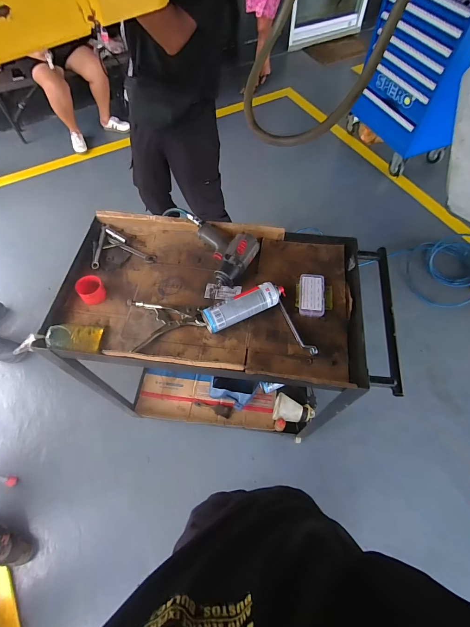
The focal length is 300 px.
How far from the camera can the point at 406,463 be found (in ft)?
4.750

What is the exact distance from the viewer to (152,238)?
96.9cm

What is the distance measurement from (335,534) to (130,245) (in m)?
0.891

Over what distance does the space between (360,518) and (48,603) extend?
4.452 ft

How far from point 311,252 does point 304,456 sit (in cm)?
101.4

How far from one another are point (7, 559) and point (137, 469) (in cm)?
56.5

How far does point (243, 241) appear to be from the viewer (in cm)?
86.3

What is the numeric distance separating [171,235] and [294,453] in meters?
1.129

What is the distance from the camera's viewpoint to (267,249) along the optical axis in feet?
2.998

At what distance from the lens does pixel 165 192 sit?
5.149 ft

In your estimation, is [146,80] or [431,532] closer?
[146,80]

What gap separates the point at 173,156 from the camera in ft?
4.196

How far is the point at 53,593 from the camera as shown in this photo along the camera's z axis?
1.178 metres

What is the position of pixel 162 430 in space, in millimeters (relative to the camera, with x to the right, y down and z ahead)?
(-349, 564, 1446)

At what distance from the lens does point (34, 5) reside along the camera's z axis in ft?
0.968

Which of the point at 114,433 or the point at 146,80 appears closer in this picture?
the point at 146,80

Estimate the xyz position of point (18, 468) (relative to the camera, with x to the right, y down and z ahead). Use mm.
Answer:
(-1000, 714, 1387)

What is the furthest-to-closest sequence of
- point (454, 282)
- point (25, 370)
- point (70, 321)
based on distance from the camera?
point (454, 282)
point (25, 370)
point (70, 321)

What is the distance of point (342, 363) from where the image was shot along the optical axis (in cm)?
74.9

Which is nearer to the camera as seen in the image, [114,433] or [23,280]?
[114,433]

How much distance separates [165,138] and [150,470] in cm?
143.7

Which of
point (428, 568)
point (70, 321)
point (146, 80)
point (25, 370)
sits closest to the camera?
point (70, 321)

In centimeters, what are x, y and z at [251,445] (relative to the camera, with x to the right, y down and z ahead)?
(8.0, 63.6, 143.4)
